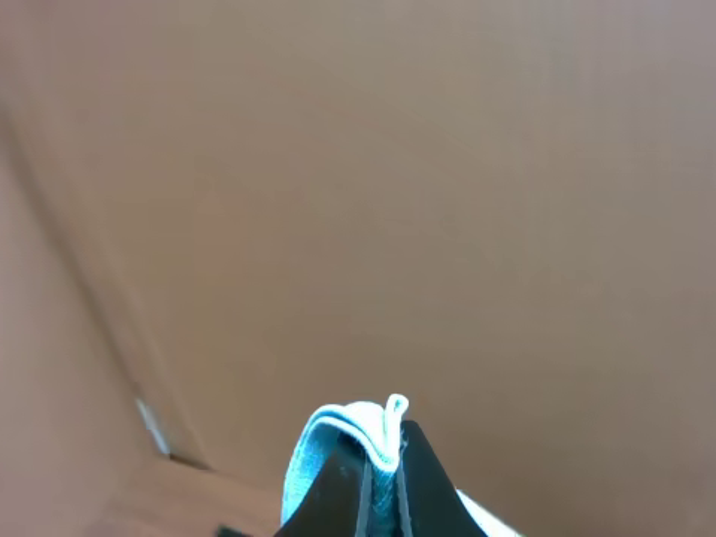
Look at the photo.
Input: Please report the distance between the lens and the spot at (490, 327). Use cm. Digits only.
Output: 46.3
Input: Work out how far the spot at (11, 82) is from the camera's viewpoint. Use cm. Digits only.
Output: 50.7
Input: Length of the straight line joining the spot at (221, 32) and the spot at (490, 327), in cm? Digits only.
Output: 35.0
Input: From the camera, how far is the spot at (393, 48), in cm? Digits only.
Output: 35.4
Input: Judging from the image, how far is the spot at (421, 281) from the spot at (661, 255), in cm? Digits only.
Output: 20.3
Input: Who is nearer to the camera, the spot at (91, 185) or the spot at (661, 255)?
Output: spot at (661, 255)
